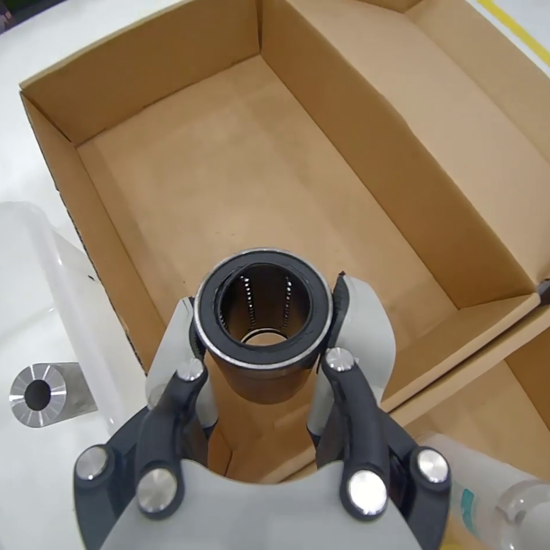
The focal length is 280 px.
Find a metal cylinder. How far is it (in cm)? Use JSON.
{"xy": [40, 394], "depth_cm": 16.7}
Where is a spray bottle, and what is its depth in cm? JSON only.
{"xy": [525, 517], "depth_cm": 9.6}
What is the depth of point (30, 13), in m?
0.540
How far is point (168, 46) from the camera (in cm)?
22.3
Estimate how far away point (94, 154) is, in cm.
25.1
